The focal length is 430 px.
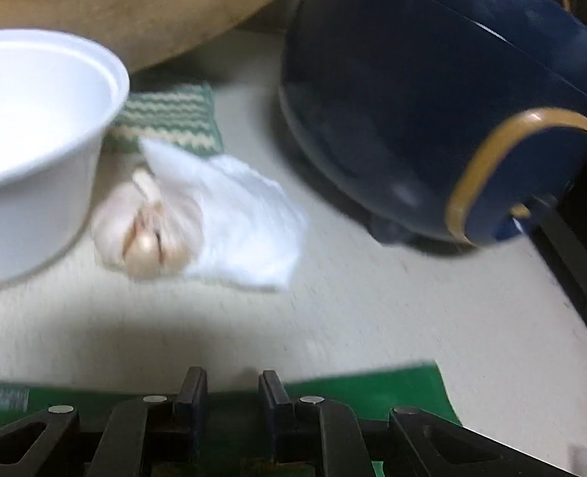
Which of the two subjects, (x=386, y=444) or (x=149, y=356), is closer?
(x=386, y=444)

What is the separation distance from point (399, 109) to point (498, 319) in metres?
0.16

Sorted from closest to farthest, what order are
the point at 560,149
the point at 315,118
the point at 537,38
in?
the point at 537,38 → the point at 560,149 → the point at 315,118

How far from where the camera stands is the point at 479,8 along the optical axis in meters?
0.17

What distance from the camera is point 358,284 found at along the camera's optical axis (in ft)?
0.81

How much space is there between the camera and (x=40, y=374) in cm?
14.7

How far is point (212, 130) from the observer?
0.28 meters

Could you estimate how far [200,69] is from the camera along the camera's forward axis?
35.6 centimetres

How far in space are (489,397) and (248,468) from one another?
0.15m

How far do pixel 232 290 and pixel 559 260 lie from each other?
12.36 inches

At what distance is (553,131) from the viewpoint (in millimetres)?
191

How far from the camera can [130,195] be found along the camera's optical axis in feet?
0.62

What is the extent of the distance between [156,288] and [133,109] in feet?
0.49

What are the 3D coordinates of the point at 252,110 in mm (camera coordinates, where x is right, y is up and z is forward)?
(-32, 108, 352)

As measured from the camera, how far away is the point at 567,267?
34.2 centimetres

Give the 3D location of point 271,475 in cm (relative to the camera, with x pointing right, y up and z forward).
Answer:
(-0.6, -8.5, 13.9)

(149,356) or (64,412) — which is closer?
(64,412)

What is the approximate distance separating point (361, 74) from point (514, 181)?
9.8 cm

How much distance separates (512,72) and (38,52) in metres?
0.24

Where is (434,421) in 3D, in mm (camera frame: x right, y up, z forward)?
(33, -40, 88)

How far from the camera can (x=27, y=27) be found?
228 millimetres

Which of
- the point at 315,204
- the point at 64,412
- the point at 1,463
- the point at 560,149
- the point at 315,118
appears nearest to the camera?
the point at 1,463

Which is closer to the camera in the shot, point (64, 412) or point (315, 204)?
point (64, 412)
